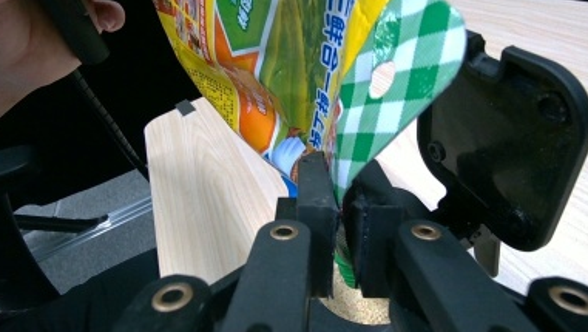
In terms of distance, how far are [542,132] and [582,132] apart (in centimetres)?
1.2

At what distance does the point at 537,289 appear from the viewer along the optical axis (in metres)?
0.058

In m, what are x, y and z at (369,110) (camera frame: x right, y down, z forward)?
(0.017, -0.012, 0.073)

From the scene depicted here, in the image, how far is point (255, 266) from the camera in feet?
0.206

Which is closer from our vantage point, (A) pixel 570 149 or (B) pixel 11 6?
(A) pixel 570 149

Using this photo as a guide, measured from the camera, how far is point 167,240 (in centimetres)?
31.0

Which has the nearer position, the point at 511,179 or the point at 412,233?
the point at 412,233

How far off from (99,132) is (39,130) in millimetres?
179

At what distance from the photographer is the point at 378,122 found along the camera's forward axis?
0.072m

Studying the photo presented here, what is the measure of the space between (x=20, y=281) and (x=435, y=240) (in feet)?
1.815

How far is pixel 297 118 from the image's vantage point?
0.136 metres

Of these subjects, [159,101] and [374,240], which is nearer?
[374,240]

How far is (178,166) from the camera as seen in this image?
39.4cm

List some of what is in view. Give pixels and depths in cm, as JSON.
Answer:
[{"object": "hinged black lid", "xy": [511, 152], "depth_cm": 10.7}]

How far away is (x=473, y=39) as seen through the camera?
0.106 meters

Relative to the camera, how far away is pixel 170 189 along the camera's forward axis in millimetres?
366

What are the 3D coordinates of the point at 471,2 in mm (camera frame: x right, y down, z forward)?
(280, -258, 512)

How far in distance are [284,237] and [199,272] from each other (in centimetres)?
22.6
